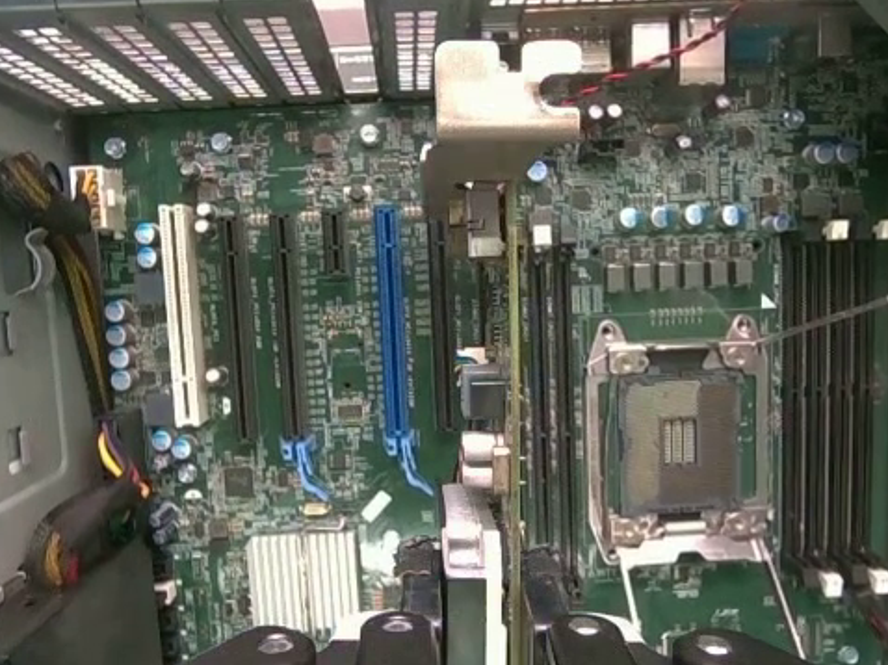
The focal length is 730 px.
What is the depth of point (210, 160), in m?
0.288
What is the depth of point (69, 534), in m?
0.232
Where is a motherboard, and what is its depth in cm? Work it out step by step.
Position in the image: (313, 337)
Endpoints: (107, 340), (887, 357)
Size in pixels = sqrt((887 - 107)**2 + (357 - 340)**2) = 780 px
True size ~ 31.9 cm
Distance from the camera = focal length * true size / size in pixels = 730 * 31.9 / 780 = 29.9 cm
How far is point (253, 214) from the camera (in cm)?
29.0
